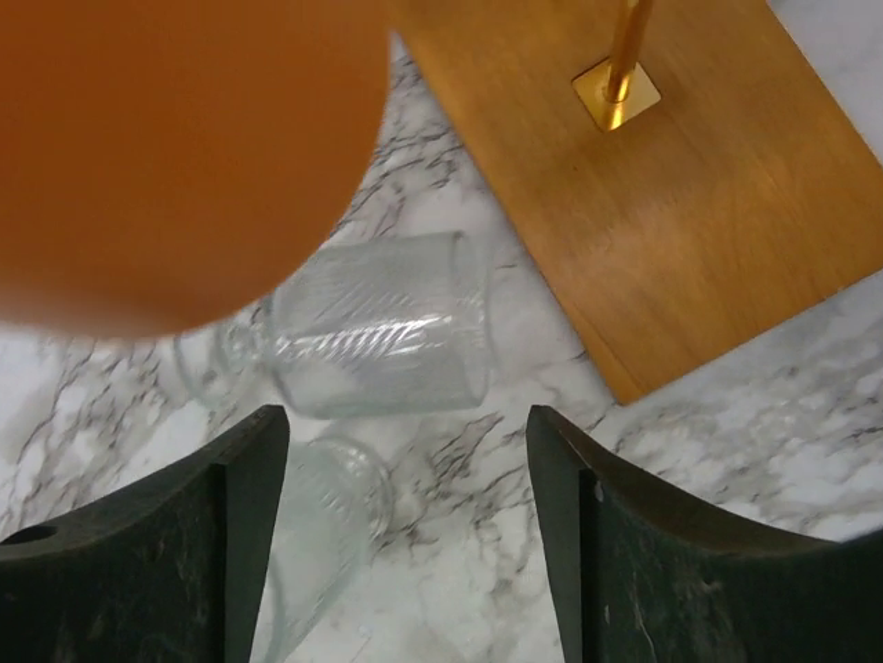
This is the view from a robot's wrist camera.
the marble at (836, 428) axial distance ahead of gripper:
0.04m
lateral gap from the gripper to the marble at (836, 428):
Right 0.16m
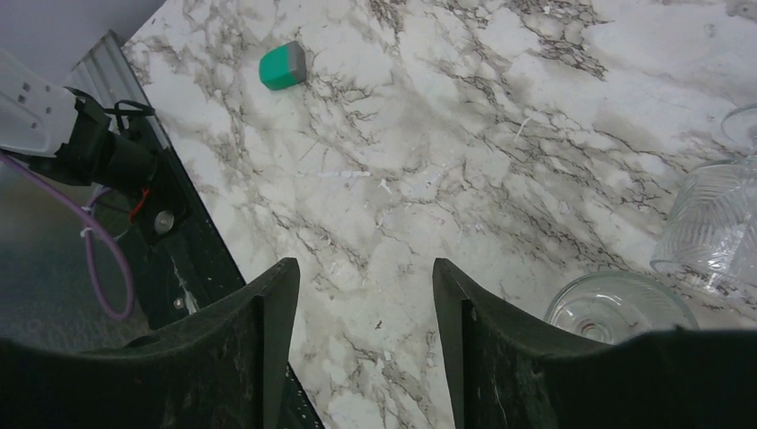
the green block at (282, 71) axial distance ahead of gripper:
0.32m
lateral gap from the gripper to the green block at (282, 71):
Left 0.10m
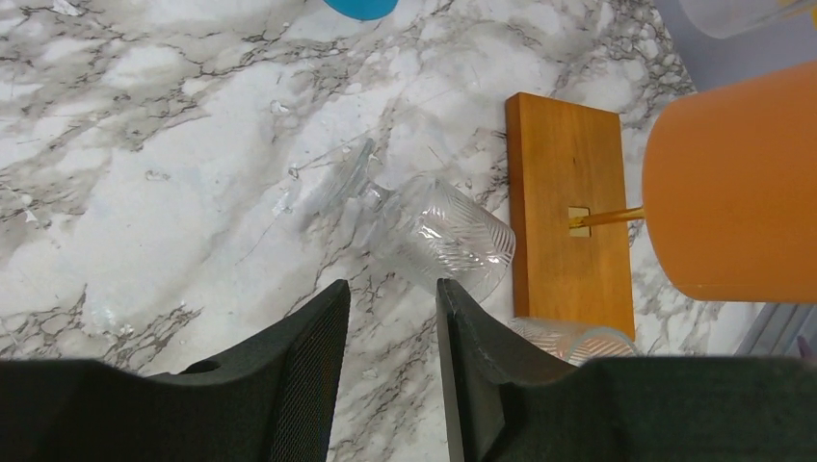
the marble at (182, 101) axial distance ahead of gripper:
0.15m
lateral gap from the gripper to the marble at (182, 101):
Left 0.13m
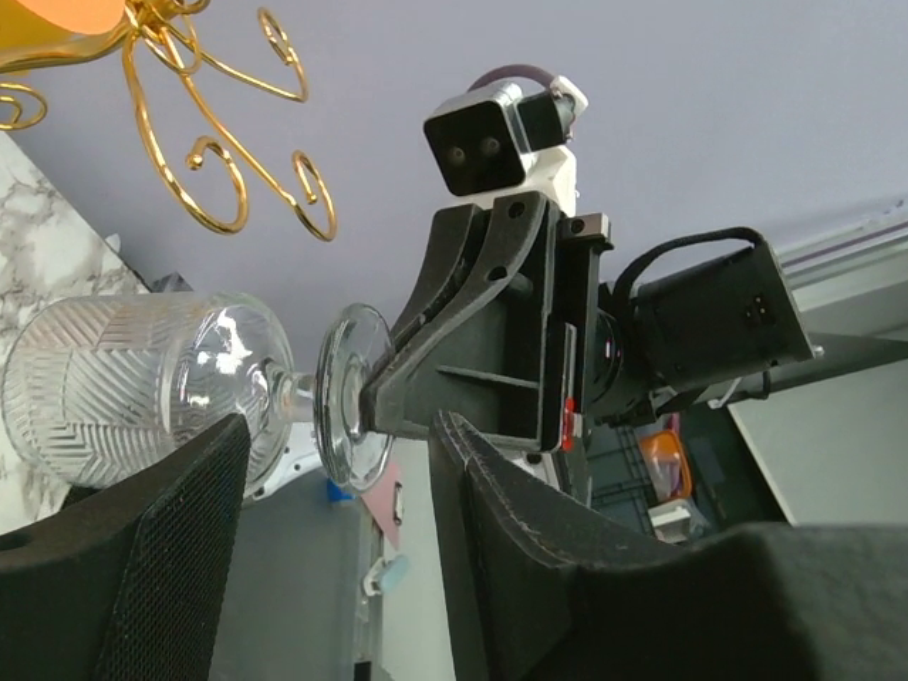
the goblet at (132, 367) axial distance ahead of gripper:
0.03m
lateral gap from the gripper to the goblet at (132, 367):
Left 0.06m
